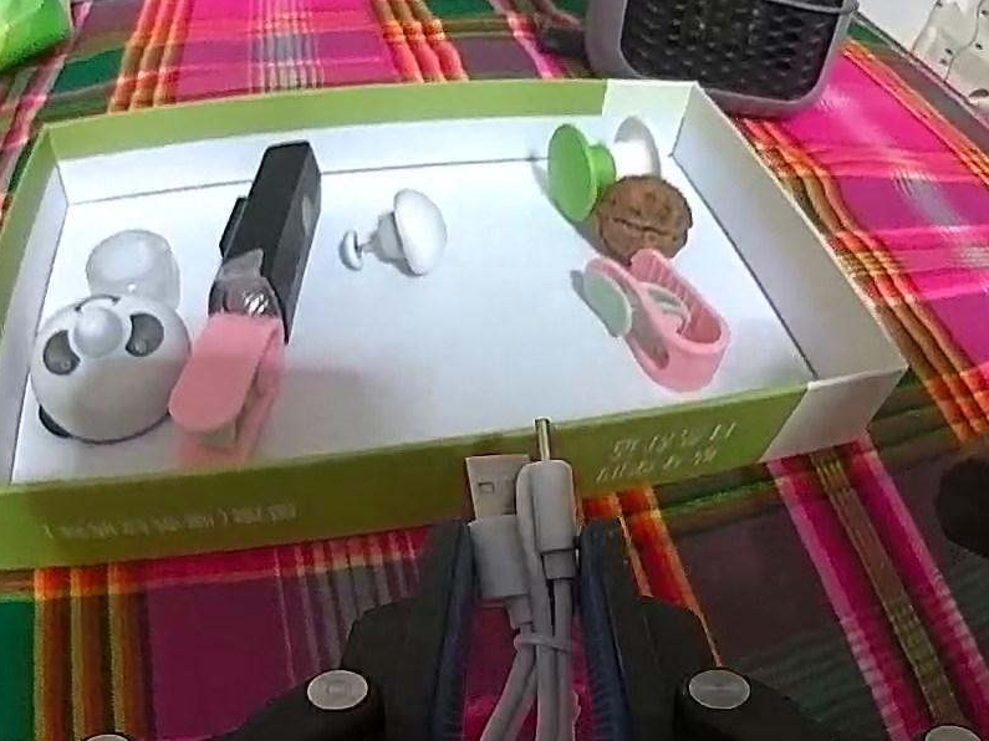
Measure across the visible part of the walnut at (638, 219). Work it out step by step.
Physical size ~ 3.2 cm
Opposite edges: (598, 199), (686, 243)
Size in the image = sqrt((686 - 598)**2 + (243 - 199)**2) = 98 px
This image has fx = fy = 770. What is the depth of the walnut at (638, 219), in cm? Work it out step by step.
Depth = focal length * physical size / size in the image = 770 * 3.2 / 98 = 25.1 cm
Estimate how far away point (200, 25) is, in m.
0.343
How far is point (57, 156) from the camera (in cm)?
22.3
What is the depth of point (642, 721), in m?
0.075
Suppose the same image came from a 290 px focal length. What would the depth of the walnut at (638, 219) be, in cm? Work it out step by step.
Depth = focal length * physical size / size in the image = 290 * 3.2 / 98 = 9.5 cm
